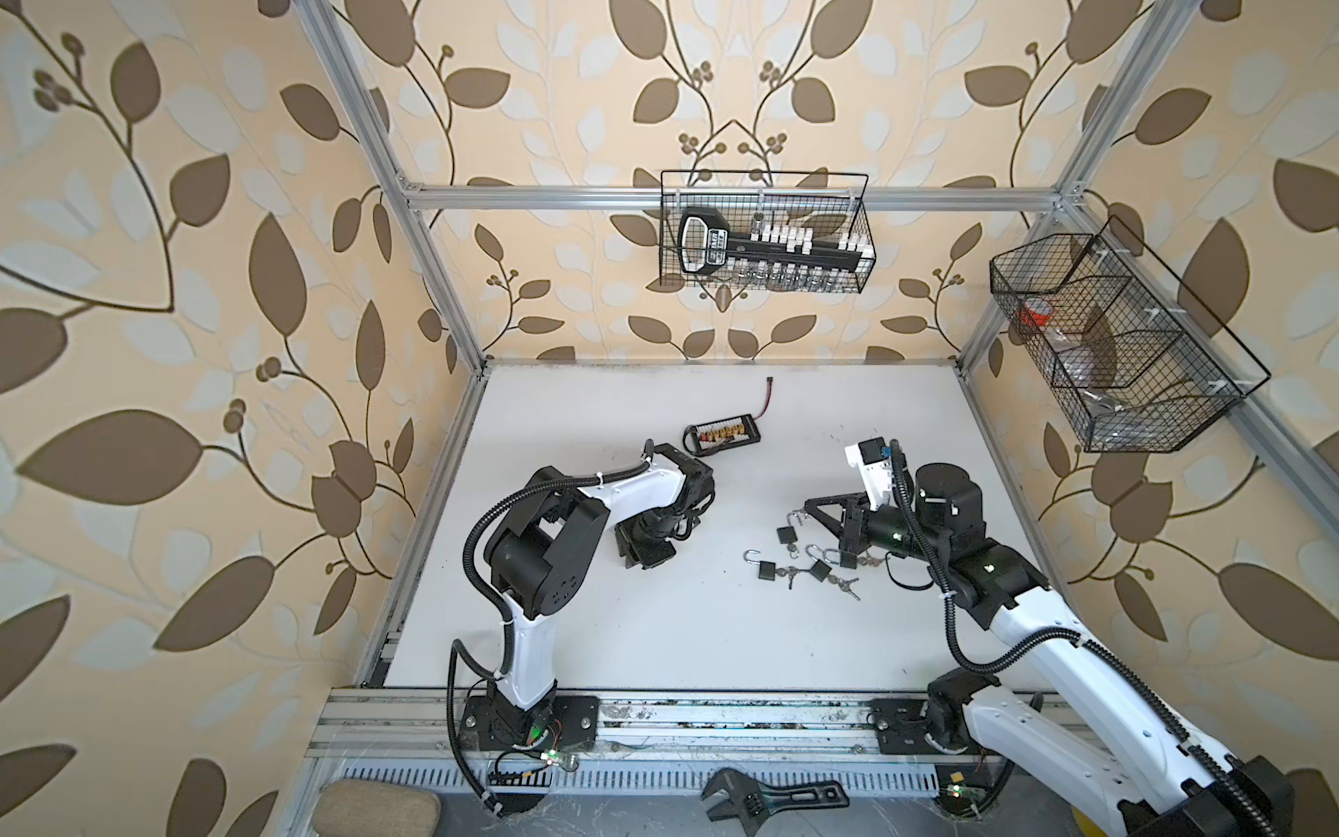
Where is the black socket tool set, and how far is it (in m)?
(765, 257), 0.875 m
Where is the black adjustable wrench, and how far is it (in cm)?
(749, 802), 68.4 cm
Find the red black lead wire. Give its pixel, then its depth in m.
(770, 380), 1.189 m
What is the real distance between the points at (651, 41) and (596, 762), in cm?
105.4
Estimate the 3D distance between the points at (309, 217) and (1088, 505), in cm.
132.3
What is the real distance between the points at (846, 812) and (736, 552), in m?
0.399
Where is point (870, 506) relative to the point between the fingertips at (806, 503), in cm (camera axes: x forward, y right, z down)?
-8.0, 6.5, -1.0
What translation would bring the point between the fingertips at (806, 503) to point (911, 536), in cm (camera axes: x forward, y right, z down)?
-11.0, 10.6, 2.2
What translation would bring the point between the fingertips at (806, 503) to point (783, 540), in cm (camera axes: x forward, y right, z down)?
19.0, 0.1, 10.0
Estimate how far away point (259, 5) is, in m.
0.659
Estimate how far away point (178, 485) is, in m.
0.554
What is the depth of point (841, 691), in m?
0.785
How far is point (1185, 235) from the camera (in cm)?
71.6
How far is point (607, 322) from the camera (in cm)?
118.3
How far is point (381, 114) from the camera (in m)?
0.853
